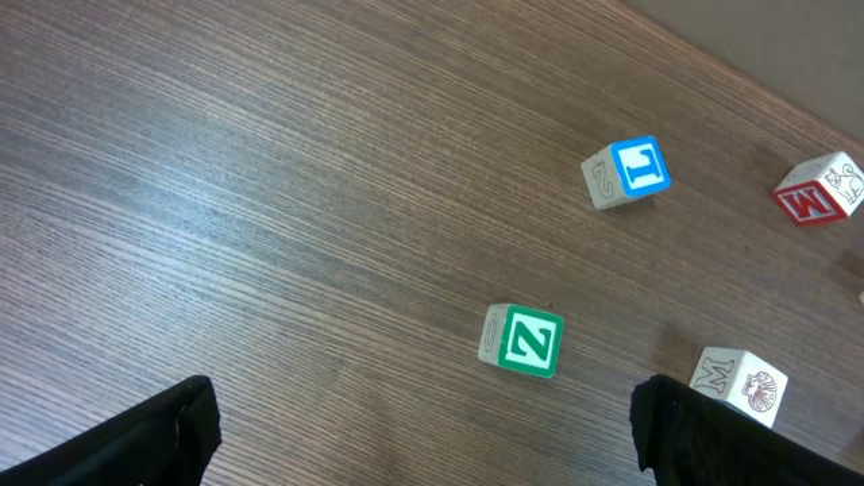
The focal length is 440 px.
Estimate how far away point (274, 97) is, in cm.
23.9
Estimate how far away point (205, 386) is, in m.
0.091
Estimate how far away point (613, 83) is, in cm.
28.3
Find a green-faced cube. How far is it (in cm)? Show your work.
Pixel: (520, 339)
Edges: (484, 330), (559, 348)
Apparent span = √((559 - 484)² + (348 - 330)²) = 77 px
True span ≈ 3.8 cm
Depth = focal length · true span / apparent span = 440 · 3.8 / 77 = 21.7 cm
